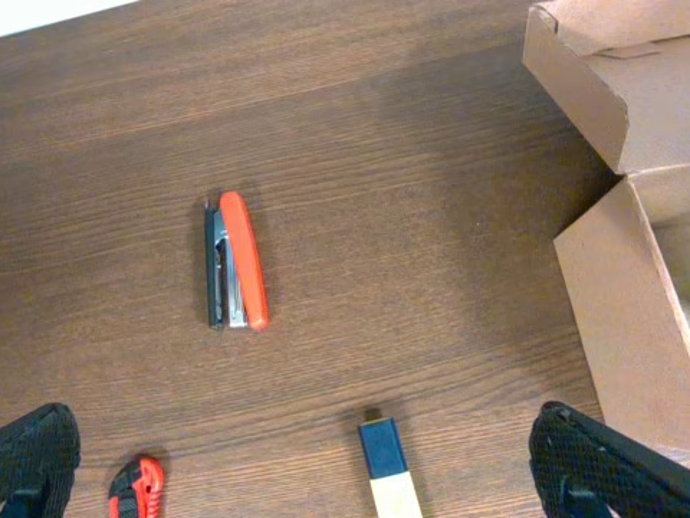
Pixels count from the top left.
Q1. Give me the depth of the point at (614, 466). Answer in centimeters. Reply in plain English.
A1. Roughly 7.4 cm.

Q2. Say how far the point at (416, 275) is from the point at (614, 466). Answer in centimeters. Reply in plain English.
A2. 27.3 cm or so.

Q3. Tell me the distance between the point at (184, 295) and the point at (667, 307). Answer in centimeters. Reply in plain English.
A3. Best guess: 29.9 cm.

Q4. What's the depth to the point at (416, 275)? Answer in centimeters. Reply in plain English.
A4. The camera is 34.6 cm from the point at (416, 275).

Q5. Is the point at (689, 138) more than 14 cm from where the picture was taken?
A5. Yes

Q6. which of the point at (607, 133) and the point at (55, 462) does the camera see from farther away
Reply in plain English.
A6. I'd go with the point at (607, 133).

